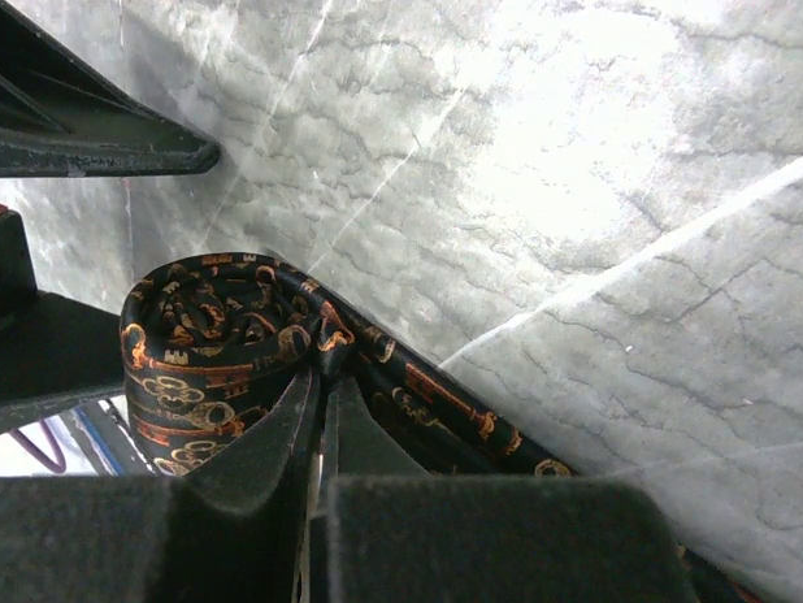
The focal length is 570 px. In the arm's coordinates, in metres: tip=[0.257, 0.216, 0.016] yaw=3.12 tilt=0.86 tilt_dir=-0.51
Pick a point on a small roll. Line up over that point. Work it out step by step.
Small roll: pixel (212, 346)
Where the gripper would land: (350, 367)
Gap right in the image ≈ -0.016 m
Gap up in the image ≈ 0.013 m
Image right, in the arm's axes = (cos(yaw), sin(yaw)) = (cos(3.12), sin(3.12)) = (-1.000, 0.022)
Image up, in the arm's axes = (-sin(yaw), cos(yaw)) = (-0.022, -1.000)
Move = gap right * image right + gap up * image up = -0.016 * (-1.000, 0.022) + 0.013 * (-0.022, -1.000) = (0.016, -0.013) m
Goal = tip + move = (0.257, 0.216) + (0.016, -0.013) = (0.273, 0.203) m
Length of the move = sqrt(0.016^2 + (-0.013)^2) = 0.021 m
Lined up to begin with (within 0.02 m)? 0.021 >= 0.02, so no
